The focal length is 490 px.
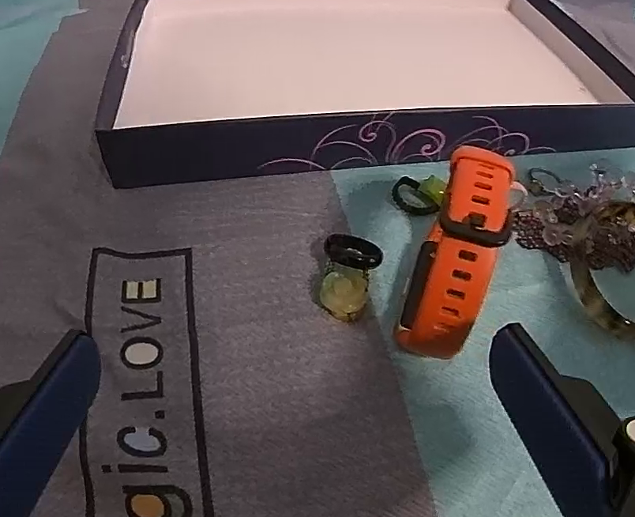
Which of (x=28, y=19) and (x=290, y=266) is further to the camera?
(x=28, y=19)

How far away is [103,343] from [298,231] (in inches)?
3.39

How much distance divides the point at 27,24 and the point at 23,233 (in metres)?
0.268

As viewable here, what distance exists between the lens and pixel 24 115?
231mm

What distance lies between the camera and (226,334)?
0.161 m

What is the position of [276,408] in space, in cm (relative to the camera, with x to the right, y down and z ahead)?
(-1.2, 4.7, 14.6)

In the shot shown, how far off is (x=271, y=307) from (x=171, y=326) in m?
0.035

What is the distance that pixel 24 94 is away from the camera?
24.4 cm

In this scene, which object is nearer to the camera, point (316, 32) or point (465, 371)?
point (465, 371)

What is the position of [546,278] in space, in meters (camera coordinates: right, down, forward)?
(0.092, 0.010, 0.181)

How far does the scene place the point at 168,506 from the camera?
0.122 m

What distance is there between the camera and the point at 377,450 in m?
0.139

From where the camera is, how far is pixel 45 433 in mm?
78

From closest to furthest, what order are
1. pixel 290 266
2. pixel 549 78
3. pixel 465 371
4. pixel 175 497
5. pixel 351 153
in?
pixel 175 497 < pixel 465 371 < pixel 290 266 < pixel 351 153 < pixel 549 78

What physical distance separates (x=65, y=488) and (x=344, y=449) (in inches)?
3.36

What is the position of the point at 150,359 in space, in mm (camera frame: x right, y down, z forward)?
(-55, 34, 152)

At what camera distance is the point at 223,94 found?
0.796 ft

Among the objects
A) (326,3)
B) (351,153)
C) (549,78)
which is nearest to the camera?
(351,153)

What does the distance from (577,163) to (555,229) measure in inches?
2.43

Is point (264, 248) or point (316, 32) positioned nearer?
point (264, 248)

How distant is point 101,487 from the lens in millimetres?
122

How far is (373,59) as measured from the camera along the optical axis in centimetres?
27.2
